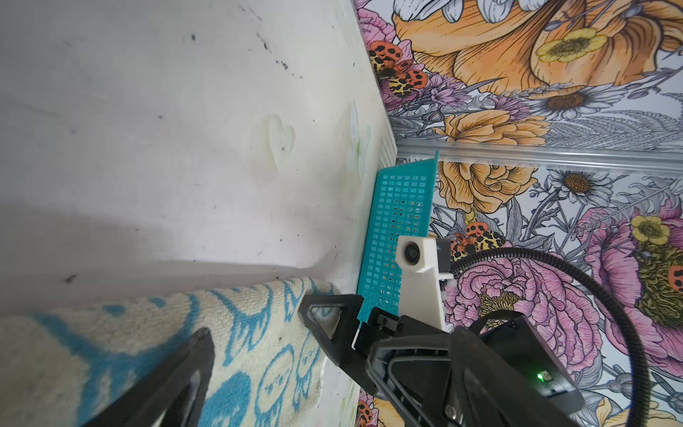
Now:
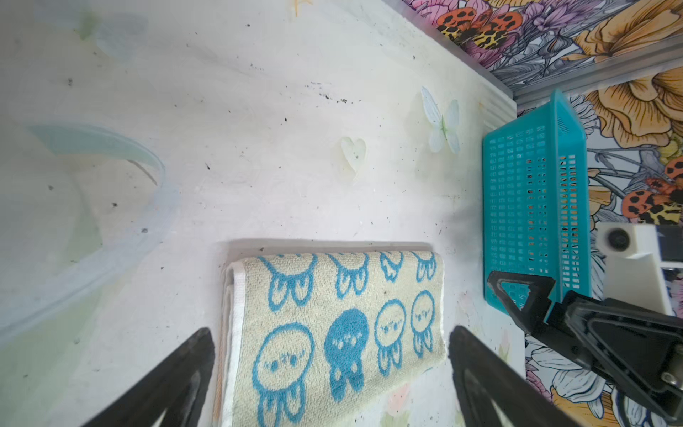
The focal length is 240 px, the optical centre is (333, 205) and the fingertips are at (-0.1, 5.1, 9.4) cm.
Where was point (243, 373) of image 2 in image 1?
out of view
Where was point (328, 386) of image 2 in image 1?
out of view
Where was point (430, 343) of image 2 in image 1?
[309, 387]
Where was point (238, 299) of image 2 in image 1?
out of view
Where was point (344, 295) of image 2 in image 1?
[234, 358]
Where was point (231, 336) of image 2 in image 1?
out of view
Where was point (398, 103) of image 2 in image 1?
[333, 105]
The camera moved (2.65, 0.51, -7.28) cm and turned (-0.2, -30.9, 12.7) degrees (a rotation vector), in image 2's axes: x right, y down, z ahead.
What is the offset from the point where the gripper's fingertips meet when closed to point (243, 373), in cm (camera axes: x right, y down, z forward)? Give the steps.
Match in image 1: out of view, so can't triangulate
Estimated depth ≈ 16.2 cm
Right of the camera ≈ -6.0 cm
Down from the camera ≈ 10.6 cm
Offset = (right, down, depth) - fingertips = (-6.0, 10.6, 16.2) - (-0.1, 5.1, 9.4) = (-5.9, 5.5, 6.8) cm
Between the fingers? no
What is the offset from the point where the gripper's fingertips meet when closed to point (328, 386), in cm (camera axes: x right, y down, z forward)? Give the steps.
Match in image 1: out of view, so can't triangulate
Estimated depth ≈ 20.1 cm
Right of the camera ≈ -0.4 cm
Down from the camera ≈ 14.2 cm
Offset = (right, down, depth) - fingertips = (-0.4, 14.2, 20.1) - (-0.1, 5.1, 9.4) = (-0.3, 9.1, 10.7) cm
Between the fingers? no
